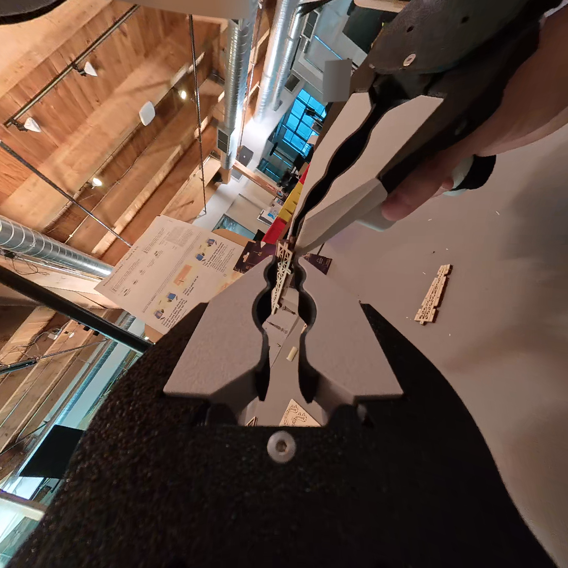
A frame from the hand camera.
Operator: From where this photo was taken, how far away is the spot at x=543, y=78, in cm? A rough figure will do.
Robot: 11 centimetres.
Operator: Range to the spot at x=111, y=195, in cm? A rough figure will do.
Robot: 393 centimetres.
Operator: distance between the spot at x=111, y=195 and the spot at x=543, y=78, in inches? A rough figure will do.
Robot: 198 inches.
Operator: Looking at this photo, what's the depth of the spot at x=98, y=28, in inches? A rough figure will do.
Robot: 96 inches.
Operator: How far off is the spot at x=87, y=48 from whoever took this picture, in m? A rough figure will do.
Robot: 2.33 metres.
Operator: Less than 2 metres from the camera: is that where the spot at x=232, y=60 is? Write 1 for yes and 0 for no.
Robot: 0
